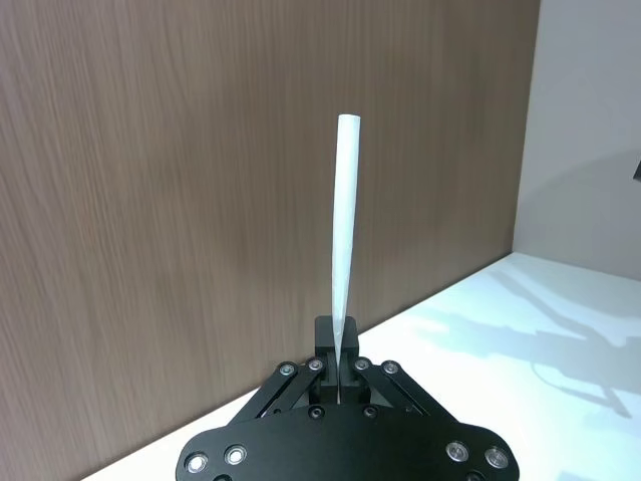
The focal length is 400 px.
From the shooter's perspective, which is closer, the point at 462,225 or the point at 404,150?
the point at 404,150

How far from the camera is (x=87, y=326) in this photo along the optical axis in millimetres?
316

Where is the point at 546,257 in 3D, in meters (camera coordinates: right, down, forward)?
(0.445, 0.034, 0.772)

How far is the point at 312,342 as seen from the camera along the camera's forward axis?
0.49 m

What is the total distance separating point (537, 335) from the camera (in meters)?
0.53

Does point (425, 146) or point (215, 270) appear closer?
point (215, 270)

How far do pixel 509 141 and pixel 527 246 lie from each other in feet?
0.74

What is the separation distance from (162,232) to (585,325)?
56.0 centimetres

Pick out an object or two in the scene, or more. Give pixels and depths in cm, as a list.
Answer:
- straw [343, 251]: 15.7 cm

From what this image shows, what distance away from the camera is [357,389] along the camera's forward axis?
153mm

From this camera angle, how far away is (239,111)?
36.0cm

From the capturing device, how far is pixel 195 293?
37.3 cm

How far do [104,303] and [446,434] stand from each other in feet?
0.96

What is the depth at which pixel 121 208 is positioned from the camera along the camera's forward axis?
1.030ft

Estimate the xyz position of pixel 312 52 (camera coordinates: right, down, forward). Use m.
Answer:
(-0.008, -0.189, 0.396)

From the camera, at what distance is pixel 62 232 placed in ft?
0.95

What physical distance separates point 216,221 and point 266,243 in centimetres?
6.3
